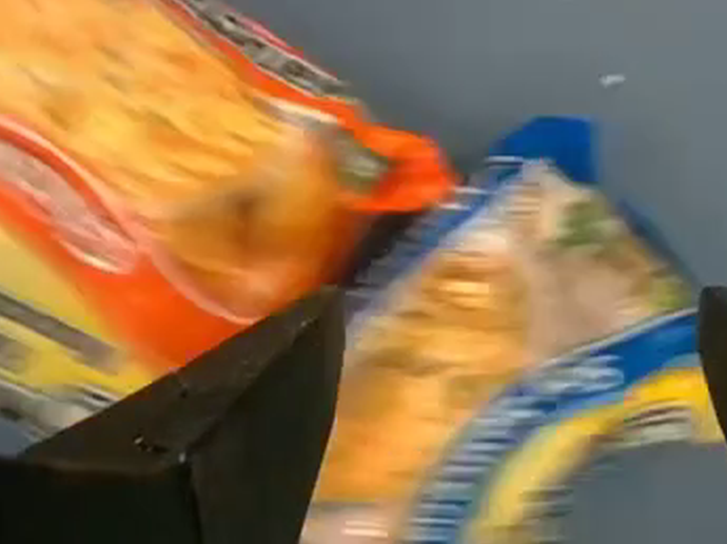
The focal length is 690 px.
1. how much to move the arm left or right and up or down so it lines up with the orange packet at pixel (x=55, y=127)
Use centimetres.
Left 8.3 centimetres / up 2.5 centimetres.
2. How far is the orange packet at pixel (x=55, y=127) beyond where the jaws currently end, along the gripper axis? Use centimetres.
2.3 centimetres.
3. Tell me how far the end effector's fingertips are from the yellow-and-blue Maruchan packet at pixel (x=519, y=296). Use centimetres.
3.7 centimetres.
